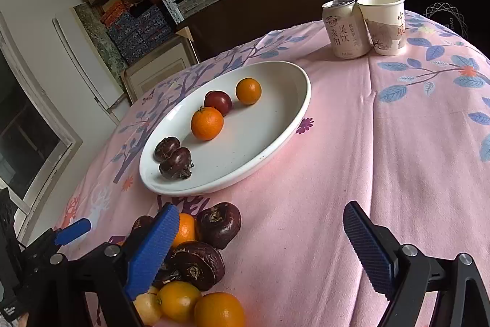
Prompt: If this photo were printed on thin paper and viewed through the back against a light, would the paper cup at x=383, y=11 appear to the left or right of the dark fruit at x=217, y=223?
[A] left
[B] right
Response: [A]

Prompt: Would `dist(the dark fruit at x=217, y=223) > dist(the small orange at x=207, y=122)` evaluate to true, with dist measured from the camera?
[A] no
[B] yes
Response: [A]

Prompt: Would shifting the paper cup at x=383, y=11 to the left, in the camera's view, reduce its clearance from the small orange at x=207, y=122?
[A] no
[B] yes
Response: [B]

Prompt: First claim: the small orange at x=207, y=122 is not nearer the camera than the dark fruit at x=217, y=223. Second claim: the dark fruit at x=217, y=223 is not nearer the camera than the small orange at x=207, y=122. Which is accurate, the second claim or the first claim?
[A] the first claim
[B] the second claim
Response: [A]

